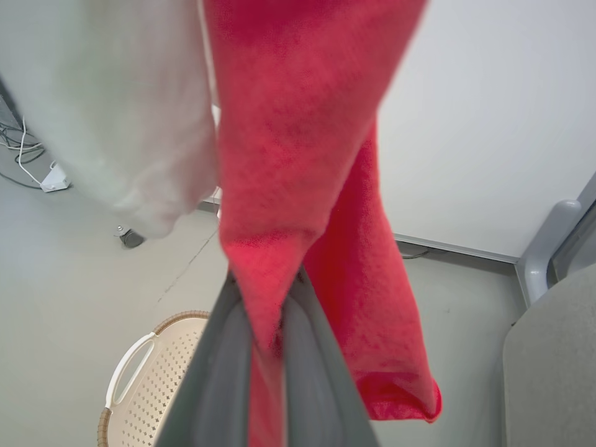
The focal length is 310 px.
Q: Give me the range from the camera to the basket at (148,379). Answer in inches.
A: 17.8 in.
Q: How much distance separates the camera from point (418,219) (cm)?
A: Roughly 67.2 cm from the viewpoint.
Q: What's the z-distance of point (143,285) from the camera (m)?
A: Somewhere near 0.699 m.
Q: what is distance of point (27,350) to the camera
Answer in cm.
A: That's 57.0 cm.
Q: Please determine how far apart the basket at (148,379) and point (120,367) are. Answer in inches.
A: They're about 2.4 in apart.
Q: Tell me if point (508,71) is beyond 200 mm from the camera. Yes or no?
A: yes
